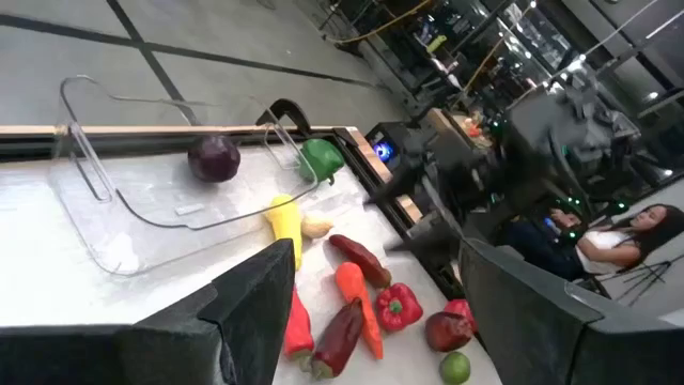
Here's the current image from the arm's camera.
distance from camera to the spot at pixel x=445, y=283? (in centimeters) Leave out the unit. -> 75.0
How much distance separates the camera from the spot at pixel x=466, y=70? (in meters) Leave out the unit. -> 3.796
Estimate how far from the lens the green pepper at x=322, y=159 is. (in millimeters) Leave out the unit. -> 621
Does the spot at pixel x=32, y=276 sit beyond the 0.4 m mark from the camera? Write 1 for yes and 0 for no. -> 0
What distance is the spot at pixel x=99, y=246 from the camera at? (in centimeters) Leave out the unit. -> 33.8
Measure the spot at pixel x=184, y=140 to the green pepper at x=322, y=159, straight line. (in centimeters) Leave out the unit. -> 23.1
